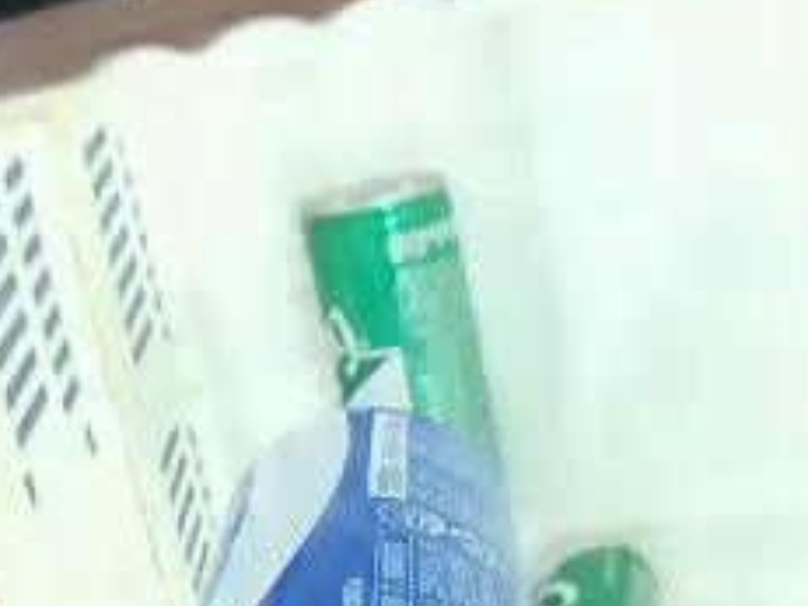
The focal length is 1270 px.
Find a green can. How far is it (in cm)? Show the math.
Position in the image: (386, 236)
Endpoints: (331, 336), (472, 309)
Size in pixels = √((472 - 331)² + (336 - 309)²) = 144 px
Physical size ≈ 4.7 cm
Depth = focal length × physical size / size in pixels = 1270 × 4.7 / 144 = 41.5 cm
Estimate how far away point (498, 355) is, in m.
0.448
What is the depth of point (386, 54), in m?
0.424
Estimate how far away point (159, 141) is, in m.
0.454
